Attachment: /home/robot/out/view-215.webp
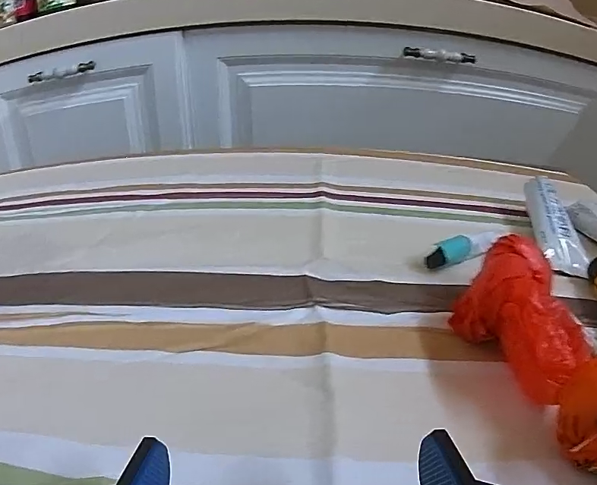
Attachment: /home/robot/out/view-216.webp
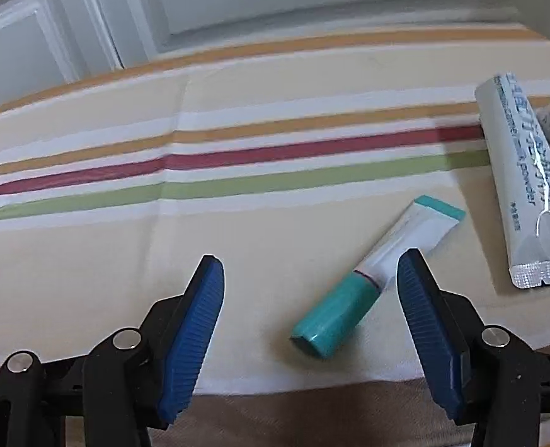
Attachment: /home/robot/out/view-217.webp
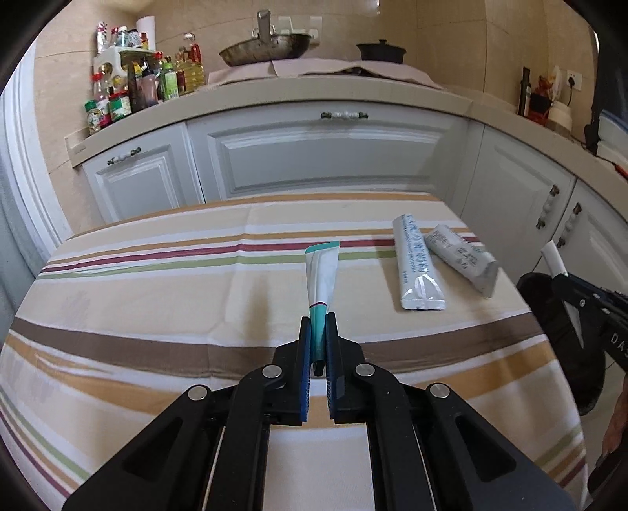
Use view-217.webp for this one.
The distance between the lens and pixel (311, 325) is 108 mm.
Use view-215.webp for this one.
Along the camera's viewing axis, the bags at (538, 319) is 178 mm out.
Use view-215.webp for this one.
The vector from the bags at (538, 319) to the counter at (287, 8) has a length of 611 mm.
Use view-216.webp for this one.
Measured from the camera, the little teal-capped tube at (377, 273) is 132 mm away.
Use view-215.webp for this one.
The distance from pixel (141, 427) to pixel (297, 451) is 65 mm.
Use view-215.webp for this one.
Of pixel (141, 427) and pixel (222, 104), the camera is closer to pixel (141, 427).
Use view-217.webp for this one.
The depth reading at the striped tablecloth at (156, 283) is 215 mm.
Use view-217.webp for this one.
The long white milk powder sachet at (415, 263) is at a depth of 207 mm.
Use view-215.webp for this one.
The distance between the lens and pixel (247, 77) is 708 mm.
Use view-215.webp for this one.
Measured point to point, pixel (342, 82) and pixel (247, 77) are 148 mm apart.
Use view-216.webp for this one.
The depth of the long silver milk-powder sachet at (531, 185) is 136 mm.
